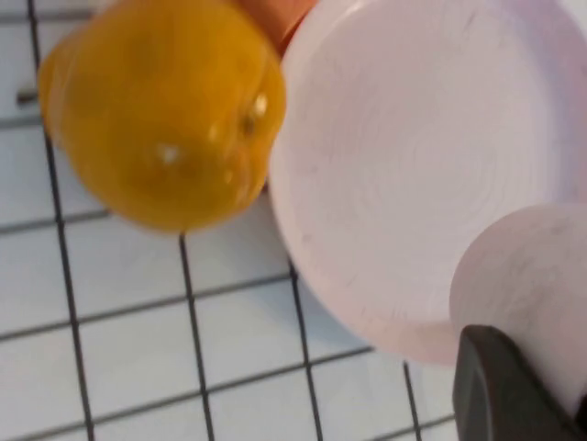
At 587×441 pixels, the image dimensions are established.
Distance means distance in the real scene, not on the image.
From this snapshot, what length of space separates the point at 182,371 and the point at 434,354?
129 millimetres

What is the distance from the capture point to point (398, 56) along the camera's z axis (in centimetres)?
30.7

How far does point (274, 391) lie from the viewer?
275 millimetres

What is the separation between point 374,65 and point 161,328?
0.176 metres

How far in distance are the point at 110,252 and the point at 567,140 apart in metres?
0.256

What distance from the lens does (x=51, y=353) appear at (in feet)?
0.827

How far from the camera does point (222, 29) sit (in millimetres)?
207

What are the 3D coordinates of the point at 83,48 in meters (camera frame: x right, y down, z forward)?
(-0.079, -0.066, 0.208)

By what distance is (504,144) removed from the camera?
31.9cm

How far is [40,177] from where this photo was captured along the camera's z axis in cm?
25.8

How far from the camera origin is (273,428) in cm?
27.3

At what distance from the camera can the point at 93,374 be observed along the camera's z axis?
0.255 metres

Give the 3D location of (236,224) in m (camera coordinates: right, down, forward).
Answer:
(-0.030, -0.001, 0.278)

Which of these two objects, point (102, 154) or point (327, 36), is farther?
point (327, 36)

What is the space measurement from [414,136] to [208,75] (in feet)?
0.462

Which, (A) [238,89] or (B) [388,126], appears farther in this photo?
(B) [388,126]

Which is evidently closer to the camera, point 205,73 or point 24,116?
point 205,73

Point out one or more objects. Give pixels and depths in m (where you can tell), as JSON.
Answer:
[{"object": "plate", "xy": [422, 155], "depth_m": 0.306}, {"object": "cup", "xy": [526, 276]}]
